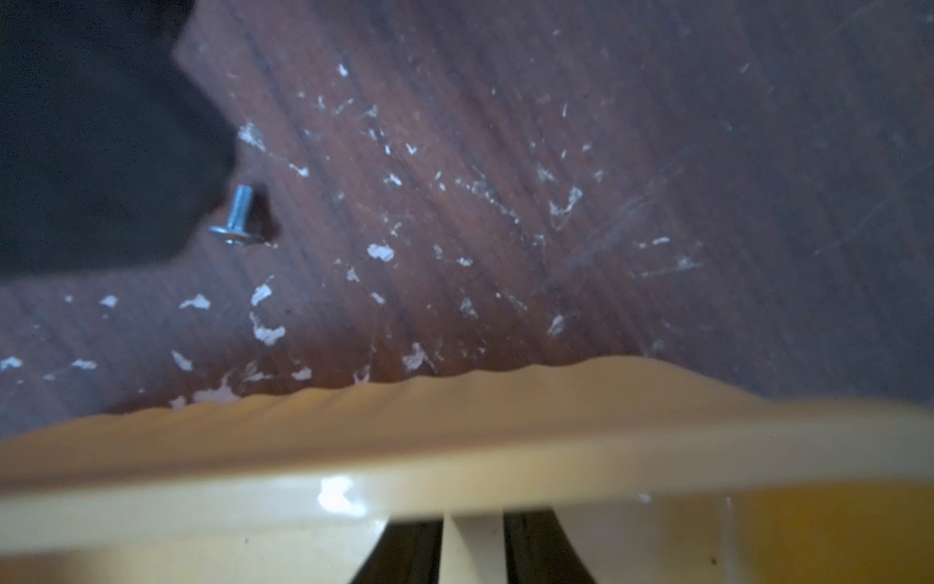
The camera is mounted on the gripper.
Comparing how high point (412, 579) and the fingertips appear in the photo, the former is lower.
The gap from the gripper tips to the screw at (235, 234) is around 9.0 cm.
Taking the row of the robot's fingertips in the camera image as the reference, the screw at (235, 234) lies above it.
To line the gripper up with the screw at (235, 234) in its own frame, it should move 6.4 cm left and 6.0 cm up.
